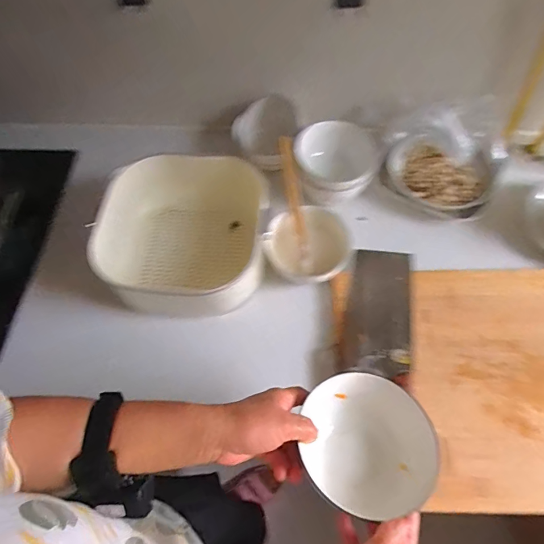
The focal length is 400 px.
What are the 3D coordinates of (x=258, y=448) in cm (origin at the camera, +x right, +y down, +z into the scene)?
(-1.1, 15.7, 35.4)

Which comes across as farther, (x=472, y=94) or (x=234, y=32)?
(x=234, y=32)

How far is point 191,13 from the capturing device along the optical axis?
97.8 cm

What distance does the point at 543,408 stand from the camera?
1.748 feet

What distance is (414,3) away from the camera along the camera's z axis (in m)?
0.652

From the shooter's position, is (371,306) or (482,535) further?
(482,535)

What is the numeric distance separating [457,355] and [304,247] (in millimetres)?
273

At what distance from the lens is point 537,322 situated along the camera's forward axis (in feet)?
1.926

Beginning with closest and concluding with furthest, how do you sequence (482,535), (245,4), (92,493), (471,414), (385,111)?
(92,493), (471,414), (385,111), (245,4), (482,535)

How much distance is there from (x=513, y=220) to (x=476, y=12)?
33.9cm

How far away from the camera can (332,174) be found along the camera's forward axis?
0.765 meters

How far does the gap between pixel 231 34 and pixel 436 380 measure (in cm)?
106.3

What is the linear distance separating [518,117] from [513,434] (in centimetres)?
54.5

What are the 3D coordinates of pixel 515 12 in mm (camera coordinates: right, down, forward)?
(376, -401, 624)

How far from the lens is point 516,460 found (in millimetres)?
502

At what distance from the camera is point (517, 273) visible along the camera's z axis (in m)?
0.621

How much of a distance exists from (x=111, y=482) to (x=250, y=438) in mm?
130

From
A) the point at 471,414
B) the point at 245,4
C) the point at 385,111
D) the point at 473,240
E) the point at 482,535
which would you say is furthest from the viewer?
the point at 482,535

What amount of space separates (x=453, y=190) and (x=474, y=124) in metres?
0.165

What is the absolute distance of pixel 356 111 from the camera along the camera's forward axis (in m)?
0.812

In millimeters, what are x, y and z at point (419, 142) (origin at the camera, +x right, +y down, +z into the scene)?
(283, -248, 769)

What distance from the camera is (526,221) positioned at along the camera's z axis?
2.165 feet
